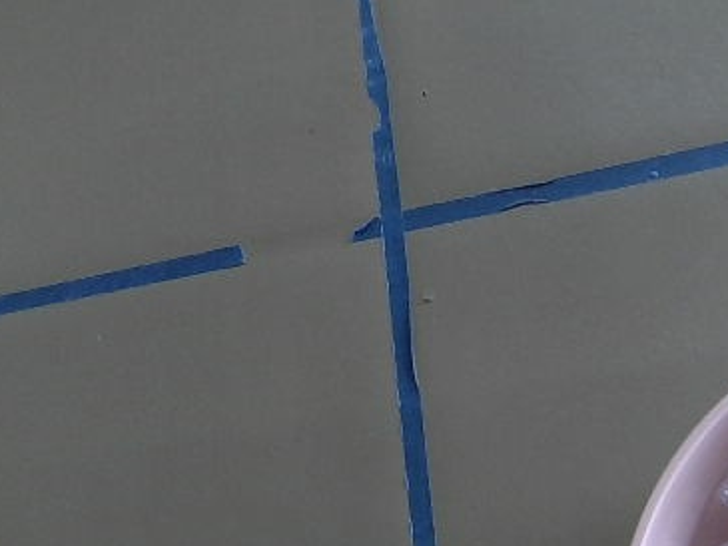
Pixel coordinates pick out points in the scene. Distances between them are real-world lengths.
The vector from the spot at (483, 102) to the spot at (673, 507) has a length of 21cm.
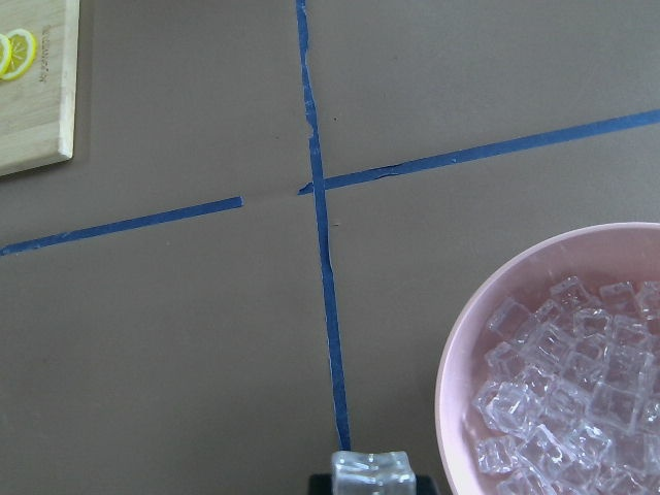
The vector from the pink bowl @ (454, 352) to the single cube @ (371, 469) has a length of 14cm.
